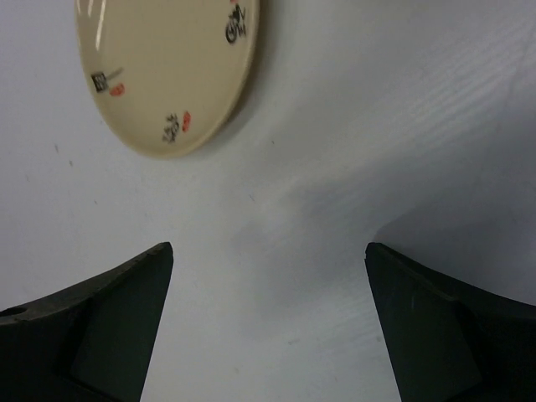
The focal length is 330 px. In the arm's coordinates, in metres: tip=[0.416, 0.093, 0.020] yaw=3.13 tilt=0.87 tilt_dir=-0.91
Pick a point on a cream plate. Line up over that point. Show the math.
Cream plate: pixel (166, 63)
Going straight down, the gripper lands at: (304, 237)
Gap right in the image ≈ -0.099 m
Gap up in the image ≈ 0.100 m
Image right, in the arm's axes = (cos(yaw), sin(yaw)) = (cos(3.13), sin(3.13)) = (-1.000, 0.012)
Image up, in the arm's axes = (-sin(yaw), cos(yaw)) = (-0.012, -1.000)
Move = gap right × image right + gap up × image up = -0.099 × (-1.000, 0.012) + 0.100 × (-0.012, -1.000) = (0.098, -0.101) m
New position = tip + move = (0.416, 0.093) + (0.098, -0.101) = (0.514, -0.008) m
Length of the move = √(0.098² + (-0.101)²) = 0.141 m
Lined up to begin with (within 0.02 m)? 0.141 ≥ 0.02, so no
